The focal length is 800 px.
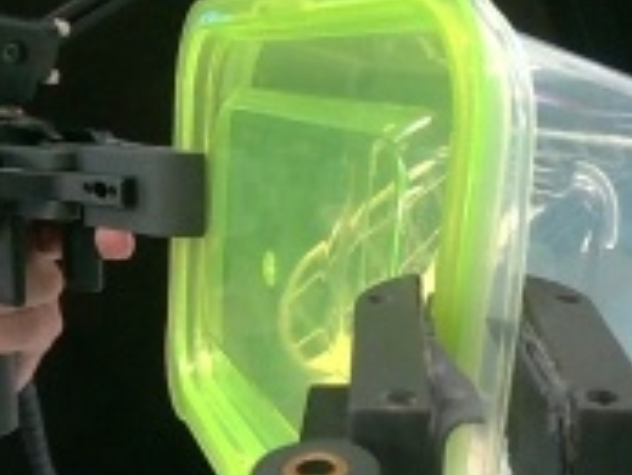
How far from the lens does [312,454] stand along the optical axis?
2.83 inches

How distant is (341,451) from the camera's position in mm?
72

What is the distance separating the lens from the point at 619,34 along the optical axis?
4.416 ft

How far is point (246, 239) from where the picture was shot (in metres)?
0.22

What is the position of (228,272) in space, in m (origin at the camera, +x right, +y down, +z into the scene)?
(-0.024, 0.010, 0.225)

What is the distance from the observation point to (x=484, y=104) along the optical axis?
94 mm

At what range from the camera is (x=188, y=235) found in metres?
0.24

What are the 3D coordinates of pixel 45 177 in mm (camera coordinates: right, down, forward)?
(-75, -16, 234)

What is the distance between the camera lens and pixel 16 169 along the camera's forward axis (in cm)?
23.7

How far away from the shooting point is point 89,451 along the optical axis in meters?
1.26

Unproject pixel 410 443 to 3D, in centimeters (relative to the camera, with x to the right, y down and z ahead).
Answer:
(0.9, 2.0, 7.5)

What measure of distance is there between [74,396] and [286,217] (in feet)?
3.73

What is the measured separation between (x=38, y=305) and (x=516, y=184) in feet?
0.75

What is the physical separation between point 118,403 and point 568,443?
1.27 metres

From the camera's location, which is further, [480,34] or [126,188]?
[126,188]

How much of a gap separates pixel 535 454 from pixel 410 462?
0.053ft

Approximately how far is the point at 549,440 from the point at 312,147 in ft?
0.40

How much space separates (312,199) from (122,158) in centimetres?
6.6

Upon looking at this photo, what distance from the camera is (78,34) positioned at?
111.9cm
